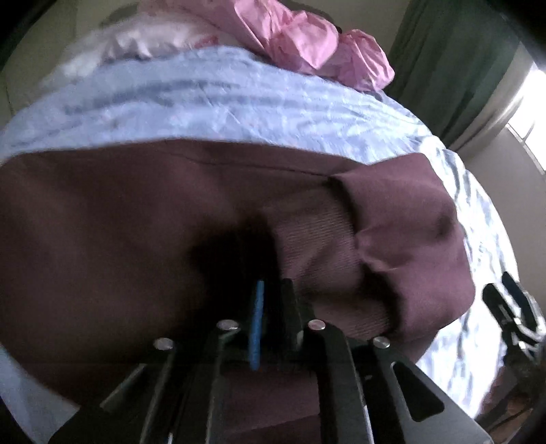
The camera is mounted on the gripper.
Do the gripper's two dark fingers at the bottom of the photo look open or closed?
There is a gap between the two fingers, so the gripper looks at least partly open.
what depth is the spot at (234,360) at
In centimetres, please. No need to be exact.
7 centimetres.
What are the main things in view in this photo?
Dark brownish cloth, pale blue patterned bedding, pink fabric, a curtain, gripper fingers
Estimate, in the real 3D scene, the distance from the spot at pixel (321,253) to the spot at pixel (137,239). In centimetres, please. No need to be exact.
13 centimetres.
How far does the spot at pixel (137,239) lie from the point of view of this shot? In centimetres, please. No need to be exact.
13 centimetres.
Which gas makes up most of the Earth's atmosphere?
Nitrogen makes up most of the Earth's atmosphere.
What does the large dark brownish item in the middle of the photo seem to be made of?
It seems to be made of soft fabric.
